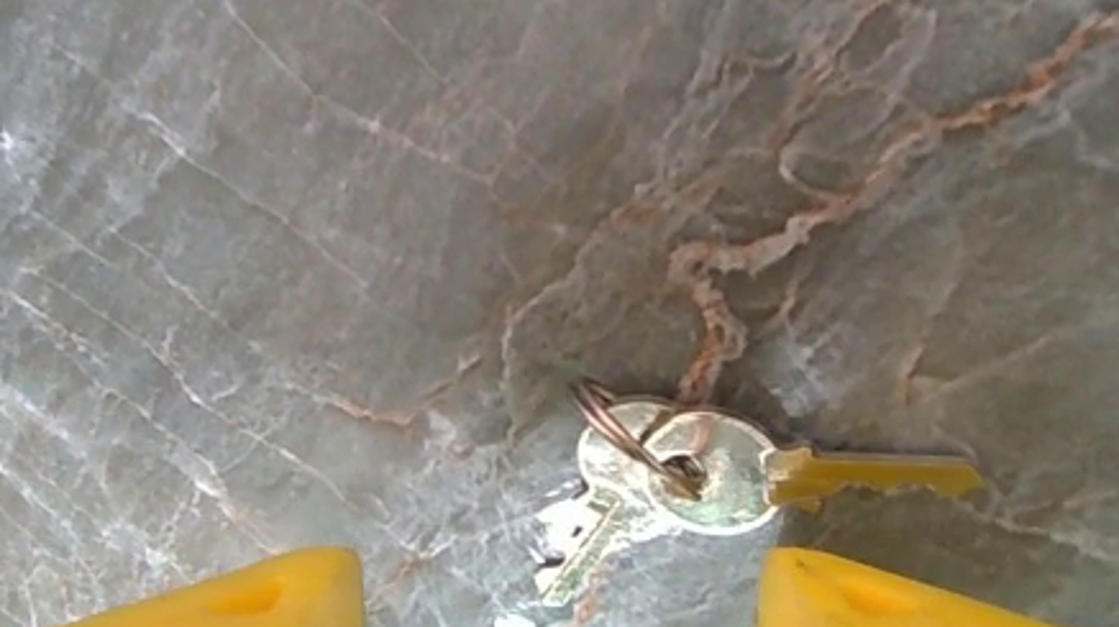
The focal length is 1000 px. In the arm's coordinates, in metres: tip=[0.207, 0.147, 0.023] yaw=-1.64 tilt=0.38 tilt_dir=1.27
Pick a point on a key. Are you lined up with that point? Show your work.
Key: at (603, 520)
Spot straight below the gripper: (602, 520)
Error right in the image ~ 0.000 m
Error up in the image ~ 0.000 m
Image right, in the arm's axes = (cos(yaw), sin(yaw)) = (cos(-1.64), sin(-1.64)) = (-0.069, -0.998)
Image up, in the arm's axes = (-sin(yaw), cos(yaw)) = (0.998, -0.069)
Move = error right * image right + error up * image up = 0.000 * (-0.069, -0.998) + 0.000 * (0.998, -0.069) = (0.000, 0.000) m
Goal = tip + move = (0.207, 0.147) + (0.000, 0.000) = (0.207, 0.147) m
Length of the move = sqrt(0.000**2 + 0.000**2) = 0.000 m
Lined up (within 0.02 m)? 0.000 < 0.02, so yes
